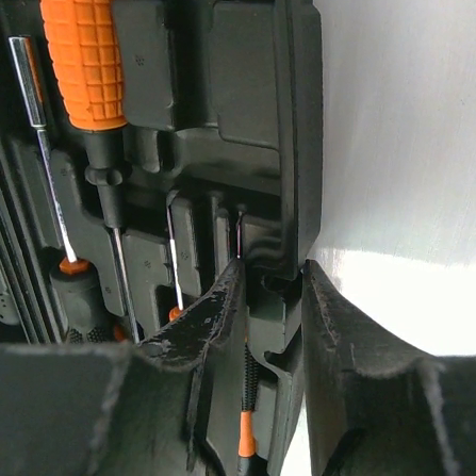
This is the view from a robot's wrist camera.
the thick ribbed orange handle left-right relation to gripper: left
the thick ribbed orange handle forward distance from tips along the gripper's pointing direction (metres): 0.043
